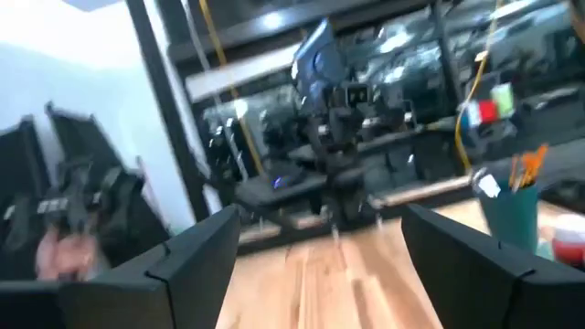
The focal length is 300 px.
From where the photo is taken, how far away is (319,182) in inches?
43.81

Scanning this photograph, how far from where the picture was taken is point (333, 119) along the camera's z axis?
1.677 ft

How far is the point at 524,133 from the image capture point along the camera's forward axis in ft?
10.493

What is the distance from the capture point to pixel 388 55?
3.401 m

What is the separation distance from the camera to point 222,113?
3.559m

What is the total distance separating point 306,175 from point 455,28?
316.3 cm

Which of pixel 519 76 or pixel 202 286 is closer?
pixel 202 286

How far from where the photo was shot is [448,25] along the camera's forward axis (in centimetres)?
330.7

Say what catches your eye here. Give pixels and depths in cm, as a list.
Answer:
- cup (512, 217): 41.5 cm

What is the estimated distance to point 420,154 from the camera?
9.885ft

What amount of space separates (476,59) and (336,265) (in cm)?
360.7

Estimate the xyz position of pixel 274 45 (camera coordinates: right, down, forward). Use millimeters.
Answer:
(-271, -1369, 3370)

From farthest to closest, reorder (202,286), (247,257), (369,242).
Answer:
(247,257), (369,242), (202,286)

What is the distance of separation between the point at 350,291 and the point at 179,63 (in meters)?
3.617

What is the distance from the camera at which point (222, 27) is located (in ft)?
10.481

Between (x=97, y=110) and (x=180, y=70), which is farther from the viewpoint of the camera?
(x=180, y=70)

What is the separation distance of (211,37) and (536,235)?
3419 millimetres

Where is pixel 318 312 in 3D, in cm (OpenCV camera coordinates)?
(3.1, 22.8, 45.5)
